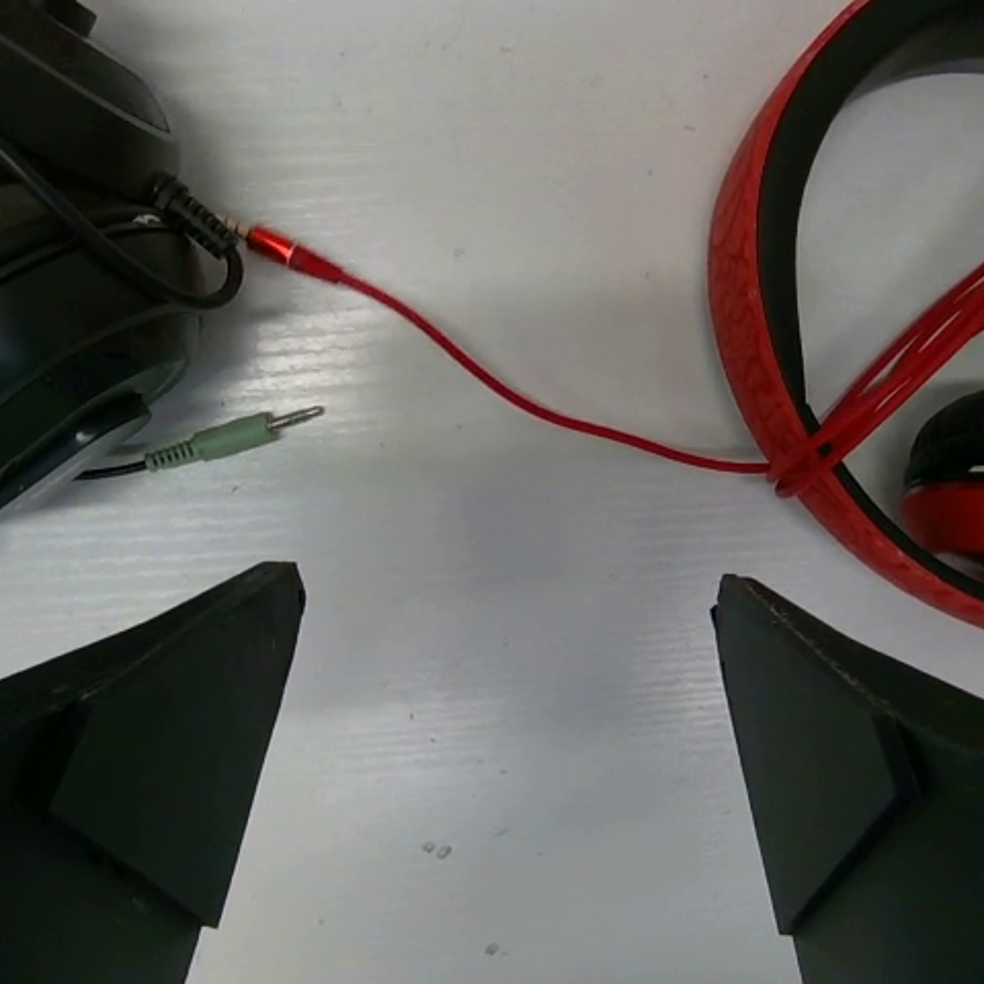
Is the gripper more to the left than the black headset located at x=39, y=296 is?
No

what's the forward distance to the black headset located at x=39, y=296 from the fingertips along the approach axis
38 mm

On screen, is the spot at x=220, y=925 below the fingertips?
Yes

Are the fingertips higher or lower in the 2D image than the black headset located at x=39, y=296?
Lower

